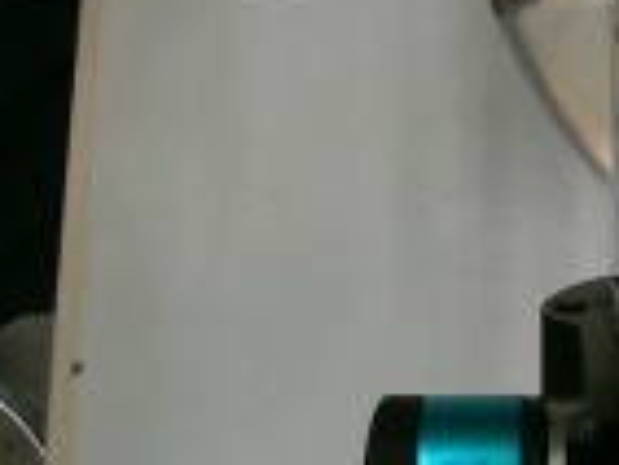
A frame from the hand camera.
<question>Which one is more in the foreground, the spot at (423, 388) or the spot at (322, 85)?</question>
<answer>spot at (423, 388)</answer>
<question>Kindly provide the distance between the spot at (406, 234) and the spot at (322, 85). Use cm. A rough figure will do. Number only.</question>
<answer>5</answer>
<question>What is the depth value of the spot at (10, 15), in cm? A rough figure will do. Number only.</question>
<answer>44</answer>
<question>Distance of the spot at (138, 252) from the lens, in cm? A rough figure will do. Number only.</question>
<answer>24</answer>
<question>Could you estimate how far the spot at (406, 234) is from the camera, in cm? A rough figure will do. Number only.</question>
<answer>23</answer>
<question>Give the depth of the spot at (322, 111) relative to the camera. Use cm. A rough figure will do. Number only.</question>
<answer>25</answer>
